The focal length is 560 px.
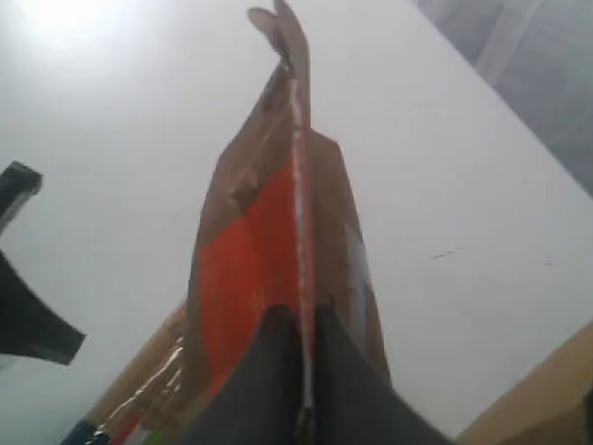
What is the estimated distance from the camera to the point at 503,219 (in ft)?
2.292

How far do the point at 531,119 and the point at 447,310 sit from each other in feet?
1.714

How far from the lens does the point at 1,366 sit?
479 millimetres

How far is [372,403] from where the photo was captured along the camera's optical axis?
0.264 feet

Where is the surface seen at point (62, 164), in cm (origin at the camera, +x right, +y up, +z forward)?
(-26.2, 6.5, 62.2)

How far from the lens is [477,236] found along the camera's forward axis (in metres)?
0.673

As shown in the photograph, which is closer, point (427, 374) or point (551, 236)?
point (427, 374)

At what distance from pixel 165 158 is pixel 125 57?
200mm

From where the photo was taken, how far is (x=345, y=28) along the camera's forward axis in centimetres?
90.9

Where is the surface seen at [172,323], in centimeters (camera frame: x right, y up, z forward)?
(-11.4, -9.3, 51.4)

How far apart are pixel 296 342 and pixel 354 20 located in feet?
2.981

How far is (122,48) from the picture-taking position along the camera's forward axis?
771 millimetres

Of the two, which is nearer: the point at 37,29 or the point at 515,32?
the point at 37,29

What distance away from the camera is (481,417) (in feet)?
1.658

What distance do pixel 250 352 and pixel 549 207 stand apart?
717mm

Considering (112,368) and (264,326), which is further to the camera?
(112,368)

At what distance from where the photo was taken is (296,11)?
916 millimetres

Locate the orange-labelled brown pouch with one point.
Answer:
(260, 225)
